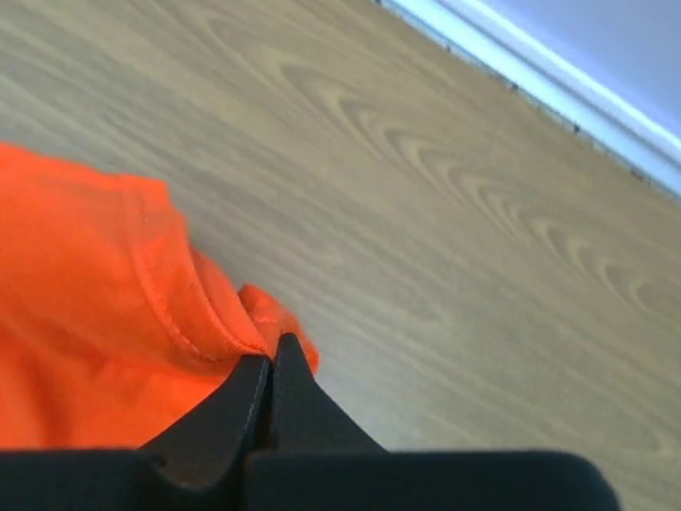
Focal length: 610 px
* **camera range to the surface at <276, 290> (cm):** 30.7
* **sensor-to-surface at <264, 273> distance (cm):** 30.7
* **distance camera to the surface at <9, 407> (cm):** 25.6
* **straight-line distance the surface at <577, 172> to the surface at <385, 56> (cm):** 13.1
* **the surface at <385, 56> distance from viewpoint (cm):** 34.2
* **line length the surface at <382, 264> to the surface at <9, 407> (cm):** 19.2
